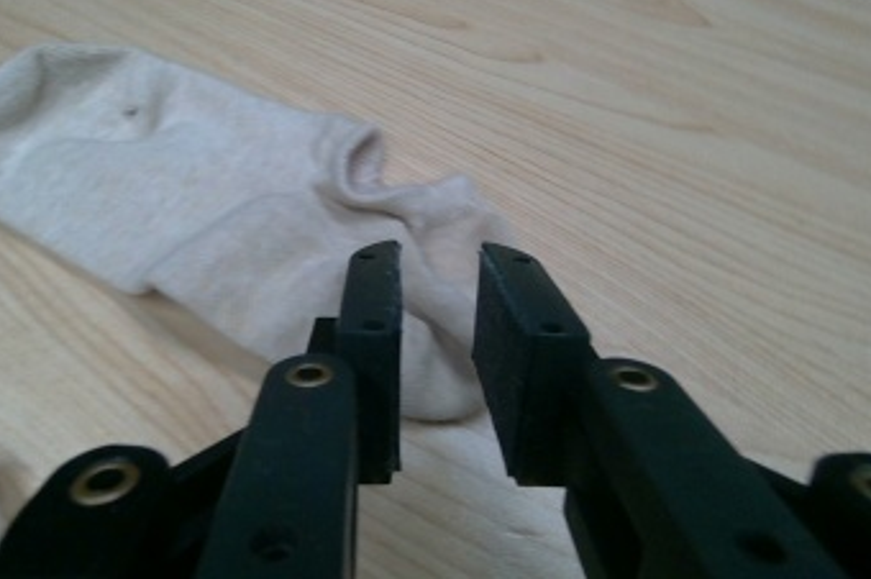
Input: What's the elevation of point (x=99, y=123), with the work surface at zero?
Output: 0.0cm.
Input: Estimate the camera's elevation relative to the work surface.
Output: 13.2cm.
